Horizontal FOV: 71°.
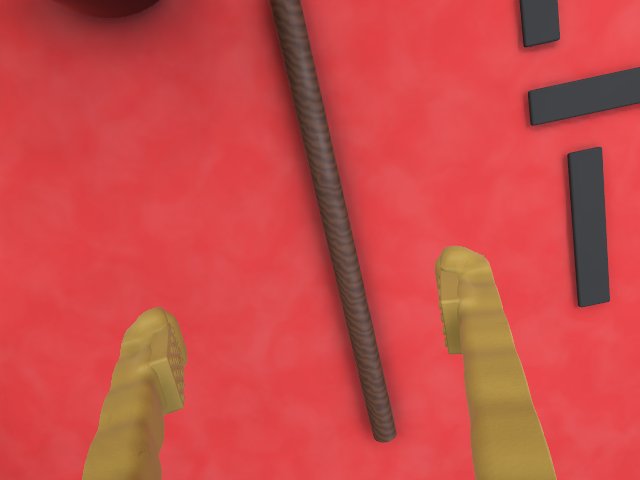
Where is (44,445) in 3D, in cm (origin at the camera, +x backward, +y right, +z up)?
(-46.1, -28.3, -21.1)

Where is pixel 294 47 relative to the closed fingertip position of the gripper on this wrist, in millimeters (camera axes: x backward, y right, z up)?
(-182, -16, 177)

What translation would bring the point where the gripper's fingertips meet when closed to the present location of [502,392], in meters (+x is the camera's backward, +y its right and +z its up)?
(0.082, 0.041, -0.005)

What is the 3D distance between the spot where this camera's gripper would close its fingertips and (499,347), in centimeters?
8.1

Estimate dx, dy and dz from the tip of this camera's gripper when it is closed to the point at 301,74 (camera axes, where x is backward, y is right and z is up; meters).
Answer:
(-0.187, -0.011, 0.157)

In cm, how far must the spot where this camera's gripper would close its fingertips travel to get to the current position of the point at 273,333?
27.8

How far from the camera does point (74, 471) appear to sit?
0.47m

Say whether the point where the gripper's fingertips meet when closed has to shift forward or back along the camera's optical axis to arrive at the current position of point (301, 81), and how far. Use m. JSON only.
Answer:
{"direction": "forward", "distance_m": 0.189}

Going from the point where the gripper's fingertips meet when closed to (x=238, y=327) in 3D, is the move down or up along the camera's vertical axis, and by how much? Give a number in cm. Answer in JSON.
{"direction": "down", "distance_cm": 5.9}

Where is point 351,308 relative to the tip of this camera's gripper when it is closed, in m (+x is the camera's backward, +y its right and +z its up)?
(-0.238, 0.033, -0.037)

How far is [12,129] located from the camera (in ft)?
1.26

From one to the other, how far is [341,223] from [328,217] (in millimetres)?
12

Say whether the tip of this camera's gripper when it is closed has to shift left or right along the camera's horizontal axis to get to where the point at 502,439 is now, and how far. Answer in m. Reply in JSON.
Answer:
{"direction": "right", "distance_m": 0.035}

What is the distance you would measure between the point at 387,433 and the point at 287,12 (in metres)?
0.39

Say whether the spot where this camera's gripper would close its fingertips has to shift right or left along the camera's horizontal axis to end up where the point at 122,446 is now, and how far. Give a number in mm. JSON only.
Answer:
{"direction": "left", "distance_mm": 38}

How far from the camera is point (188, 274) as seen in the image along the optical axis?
0.42 meters

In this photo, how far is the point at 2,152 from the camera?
15.35 inches

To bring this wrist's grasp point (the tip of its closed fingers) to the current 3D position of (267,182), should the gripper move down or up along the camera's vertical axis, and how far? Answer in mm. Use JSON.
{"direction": "up", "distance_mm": 77}

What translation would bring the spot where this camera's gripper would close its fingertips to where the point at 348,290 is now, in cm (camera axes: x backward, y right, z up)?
(-23.3, 3.0, -2.0)
